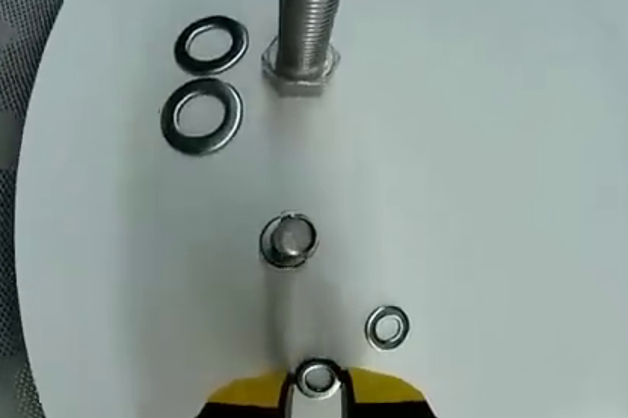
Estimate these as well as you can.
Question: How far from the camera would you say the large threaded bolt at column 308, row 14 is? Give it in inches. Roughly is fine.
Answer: It's 3 inches away.

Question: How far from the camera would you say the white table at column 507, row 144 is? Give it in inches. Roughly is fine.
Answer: It's 5 inches away.

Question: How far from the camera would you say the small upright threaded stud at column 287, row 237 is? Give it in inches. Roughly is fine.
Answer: It's 5 inches away.

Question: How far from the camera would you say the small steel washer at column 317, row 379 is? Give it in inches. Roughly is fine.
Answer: It's 5 inches away.

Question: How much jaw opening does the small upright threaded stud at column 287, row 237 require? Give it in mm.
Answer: Best guess: 23 millimeters.

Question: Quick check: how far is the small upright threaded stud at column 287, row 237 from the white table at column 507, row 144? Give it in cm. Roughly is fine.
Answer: Estimated: 12 centimeters.

